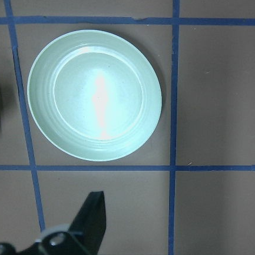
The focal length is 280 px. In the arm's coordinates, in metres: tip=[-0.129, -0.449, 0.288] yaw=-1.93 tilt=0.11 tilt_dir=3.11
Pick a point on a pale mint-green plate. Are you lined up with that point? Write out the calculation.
Pale mint-green plate: at (94, 95)
Spot straight below the gripper: (172, 98)
Gap right in the picture: about -0.121 m
Gap up in the picture: about 0.010 m
Picture right, in the arm's axes = (cos(yaw), sin(yaw)) = (cos(-1.93), sin(-1.93)) = (-0.352, -0.936)
Picture up, in the arm's axes = (-sin(yaw), cos(yaw)) = (0.936, -0.352)
Move = gap right * picture right + gap up * picture up = -0.121 * (-0.352, -0.936) + 0.010 * (0.936, -0.352) = (0.052, 0.110) m
New position = tip + move = (-0.129, -0.449) + (0.052, 0.110) = (-0.077, -0.339) m
Length of the move = sqrt(0.052^2 + 0.110^2) = 0.122 m
Lined up (within 0.02 m)? 0.122 >= 0.02, so no
